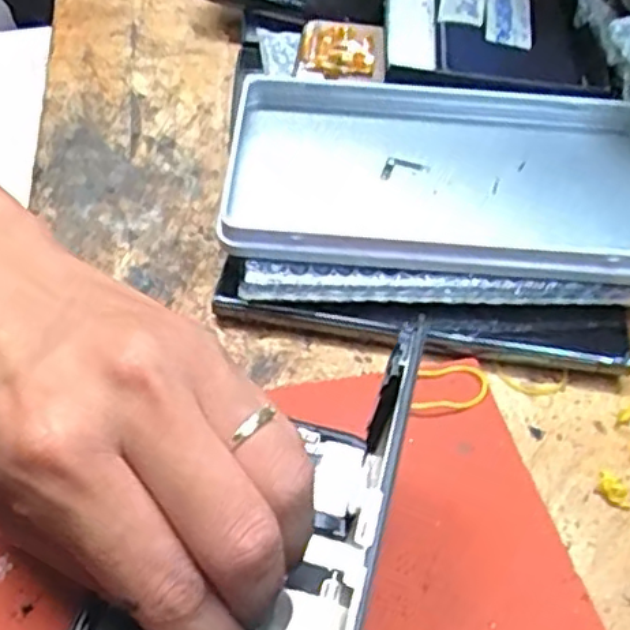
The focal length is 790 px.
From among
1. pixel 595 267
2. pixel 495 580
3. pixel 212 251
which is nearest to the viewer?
pixel 495 580

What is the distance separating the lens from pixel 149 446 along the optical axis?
0.184 meters

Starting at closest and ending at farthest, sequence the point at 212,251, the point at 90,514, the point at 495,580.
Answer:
1. the point at 90,514
2. the point at 495,580
3. the point at 212,251

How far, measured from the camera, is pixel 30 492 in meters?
0.177

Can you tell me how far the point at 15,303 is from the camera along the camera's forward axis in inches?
8.24

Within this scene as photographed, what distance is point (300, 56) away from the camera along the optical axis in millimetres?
410

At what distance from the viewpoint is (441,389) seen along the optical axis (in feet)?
0.966

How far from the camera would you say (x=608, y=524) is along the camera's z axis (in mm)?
267

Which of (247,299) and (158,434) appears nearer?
(158,434)

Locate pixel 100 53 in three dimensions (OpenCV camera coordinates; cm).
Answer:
(-12.0, -14.5, 44.4)

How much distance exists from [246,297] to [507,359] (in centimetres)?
10.5

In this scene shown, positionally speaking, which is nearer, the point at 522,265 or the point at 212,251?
the point at 522,265

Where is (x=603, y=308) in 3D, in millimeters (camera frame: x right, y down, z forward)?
(115, -2, 317)

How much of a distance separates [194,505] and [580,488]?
0.154 m

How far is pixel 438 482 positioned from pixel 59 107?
0.280m

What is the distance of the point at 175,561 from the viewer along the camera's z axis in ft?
0.608

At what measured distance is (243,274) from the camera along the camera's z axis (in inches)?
12.26

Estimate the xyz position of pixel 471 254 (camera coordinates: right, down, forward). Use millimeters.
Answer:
(59, -23, 303)

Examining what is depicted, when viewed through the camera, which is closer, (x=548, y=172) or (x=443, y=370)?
(x=443, y=370)

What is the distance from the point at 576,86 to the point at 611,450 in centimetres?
16.6

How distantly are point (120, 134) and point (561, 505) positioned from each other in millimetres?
272

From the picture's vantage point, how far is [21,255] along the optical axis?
22.9 cm

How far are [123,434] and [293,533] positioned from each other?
0.053 meters
